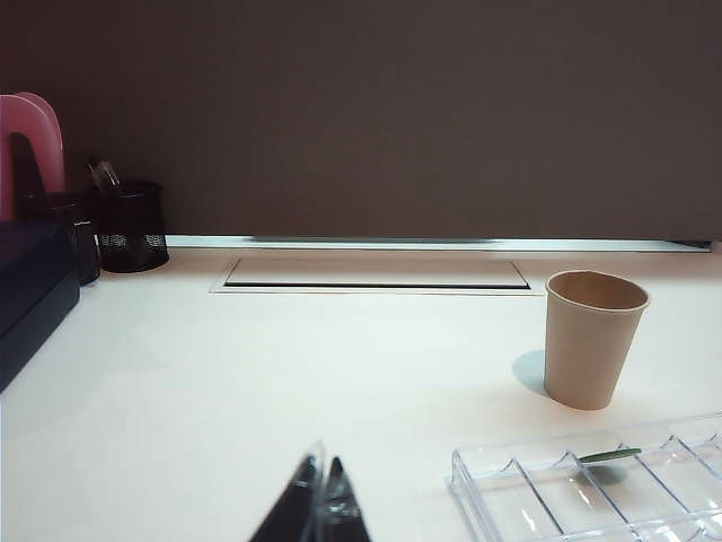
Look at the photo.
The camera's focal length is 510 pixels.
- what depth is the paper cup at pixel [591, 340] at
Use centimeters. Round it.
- 37 centimeters
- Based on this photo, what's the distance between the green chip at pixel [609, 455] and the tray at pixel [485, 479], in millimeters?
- 77 millimeters
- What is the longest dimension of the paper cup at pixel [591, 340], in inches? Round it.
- 4 inches
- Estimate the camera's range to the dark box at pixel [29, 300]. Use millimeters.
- 449 millimeters
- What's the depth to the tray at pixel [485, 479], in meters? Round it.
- 0.33 meters
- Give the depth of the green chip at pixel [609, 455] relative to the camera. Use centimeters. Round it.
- 32 centimeters
